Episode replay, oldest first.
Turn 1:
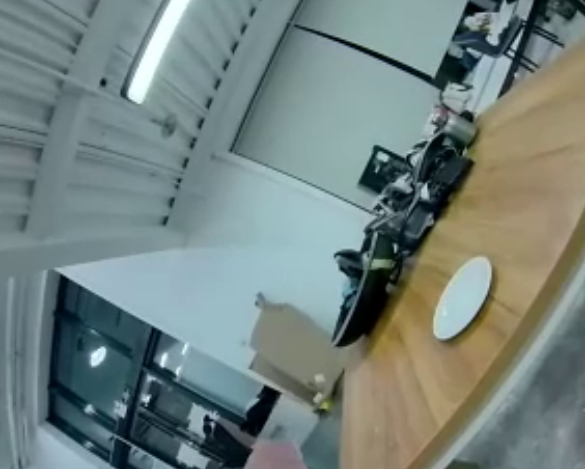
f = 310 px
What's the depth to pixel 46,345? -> 13.5 feet.
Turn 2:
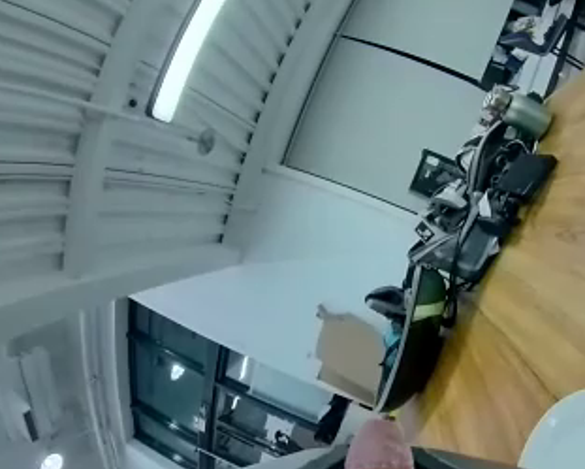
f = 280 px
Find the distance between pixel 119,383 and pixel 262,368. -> 9.5 feet.
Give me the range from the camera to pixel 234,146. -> 10.8 feet.
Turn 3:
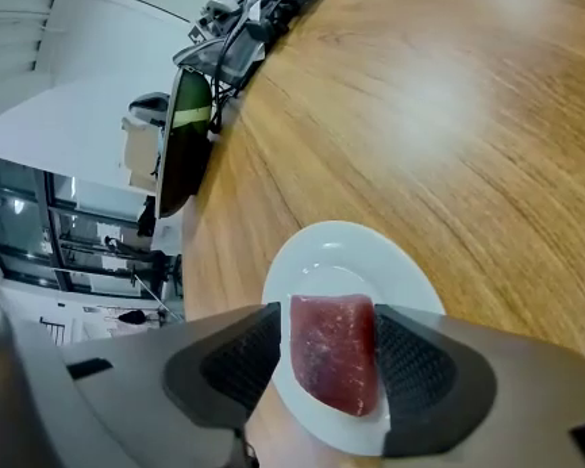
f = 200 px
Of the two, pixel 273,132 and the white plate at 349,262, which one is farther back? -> Pixel 273,132.
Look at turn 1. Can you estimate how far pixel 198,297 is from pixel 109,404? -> 9.1 feet.
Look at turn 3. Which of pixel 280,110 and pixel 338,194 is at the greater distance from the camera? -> Pixel 280,110.
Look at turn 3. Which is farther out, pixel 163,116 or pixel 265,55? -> Pixel 163,116.
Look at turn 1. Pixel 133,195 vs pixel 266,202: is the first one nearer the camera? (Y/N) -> Y.
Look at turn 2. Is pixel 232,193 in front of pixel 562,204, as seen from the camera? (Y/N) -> N.
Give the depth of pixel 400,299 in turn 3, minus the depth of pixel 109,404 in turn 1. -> -13.4 feet.
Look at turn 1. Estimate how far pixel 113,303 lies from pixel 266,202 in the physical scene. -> 8.9 feet.
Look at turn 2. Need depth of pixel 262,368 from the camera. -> 12.2 feet.
